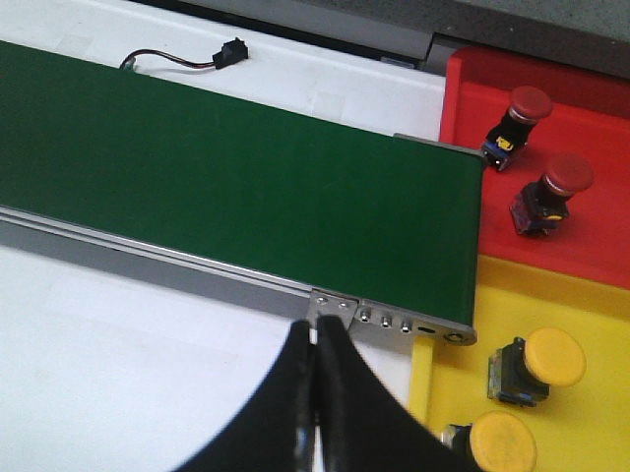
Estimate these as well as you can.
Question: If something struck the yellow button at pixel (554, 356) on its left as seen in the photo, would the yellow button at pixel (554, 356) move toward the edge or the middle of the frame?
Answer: the edge

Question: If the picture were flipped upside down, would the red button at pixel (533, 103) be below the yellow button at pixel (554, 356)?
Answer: yes

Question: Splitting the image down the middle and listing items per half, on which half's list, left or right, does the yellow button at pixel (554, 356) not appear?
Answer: left

